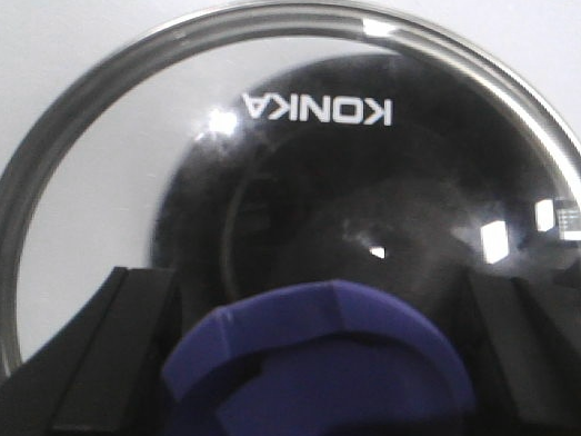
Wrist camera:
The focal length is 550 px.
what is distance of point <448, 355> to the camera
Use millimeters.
About 93 mm

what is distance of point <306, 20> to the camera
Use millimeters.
About 217 mm

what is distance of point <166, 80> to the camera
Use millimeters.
About 251 mm

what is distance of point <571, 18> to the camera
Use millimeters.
About 258 mm

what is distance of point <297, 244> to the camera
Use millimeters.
About 192 mm

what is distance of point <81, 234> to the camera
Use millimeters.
About 277 mm

